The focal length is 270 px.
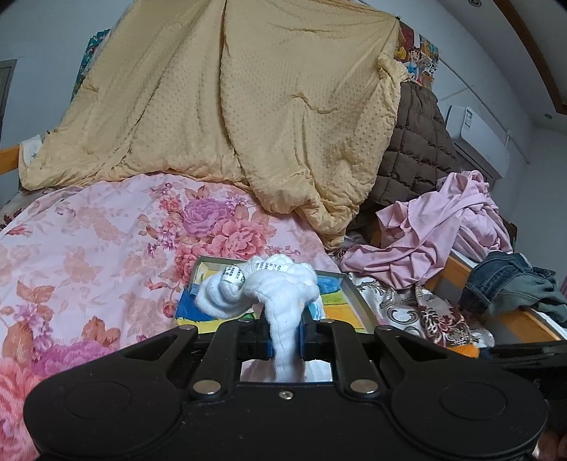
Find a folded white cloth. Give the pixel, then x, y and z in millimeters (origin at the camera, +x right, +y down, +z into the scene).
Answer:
[272,288], at (-5, 29, 130)

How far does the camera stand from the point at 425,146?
2.712 feet

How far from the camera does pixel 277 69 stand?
951 millimetres

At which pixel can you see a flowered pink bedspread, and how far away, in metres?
(104, 242), 0.447 metres

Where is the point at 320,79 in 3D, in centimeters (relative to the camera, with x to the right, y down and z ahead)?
(15.2, -64.0, 100.0)

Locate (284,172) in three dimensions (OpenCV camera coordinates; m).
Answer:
(0.002, -0.183, 0.826)

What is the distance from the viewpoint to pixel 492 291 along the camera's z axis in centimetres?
43.2

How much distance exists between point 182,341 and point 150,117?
2.742 feet

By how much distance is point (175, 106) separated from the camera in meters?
0.760

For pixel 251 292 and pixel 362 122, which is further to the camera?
pixel 362 122

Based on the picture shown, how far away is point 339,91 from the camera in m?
0.975

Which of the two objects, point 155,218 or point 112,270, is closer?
point 112,270

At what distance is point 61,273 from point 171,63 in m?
0.790

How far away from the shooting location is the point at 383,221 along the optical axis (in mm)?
797

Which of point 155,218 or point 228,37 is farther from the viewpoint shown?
point 228,37

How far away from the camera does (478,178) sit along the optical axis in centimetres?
74.9

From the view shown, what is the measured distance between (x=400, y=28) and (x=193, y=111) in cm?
124.9

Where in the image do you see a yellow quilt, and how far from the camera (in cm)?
(247, 123), 86.8 cm

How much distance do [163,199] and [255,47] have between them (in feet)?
2.440

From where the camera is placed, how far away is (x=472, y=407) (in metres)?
0.040
